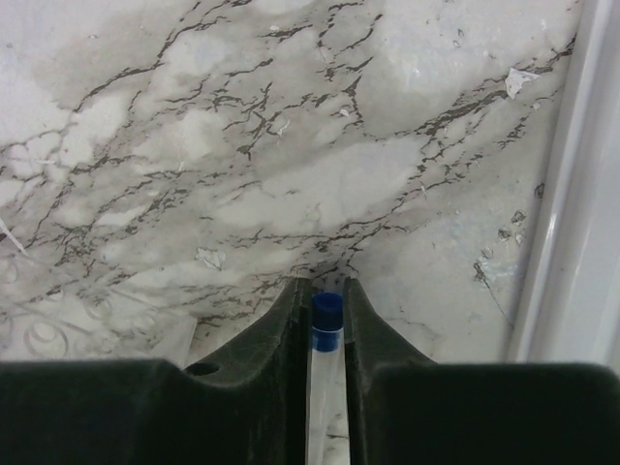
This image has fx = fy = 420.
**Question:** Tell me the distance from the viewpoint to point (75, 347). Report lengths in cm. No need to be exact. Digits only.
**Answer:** 18

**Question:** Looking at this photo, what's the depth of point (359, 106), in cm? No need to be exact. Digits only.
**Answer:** 14

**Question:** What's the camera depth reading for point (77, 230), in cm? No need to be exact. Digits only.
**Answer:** 17

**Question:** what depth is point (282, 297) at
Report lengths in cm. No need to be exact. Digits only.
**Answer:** 12

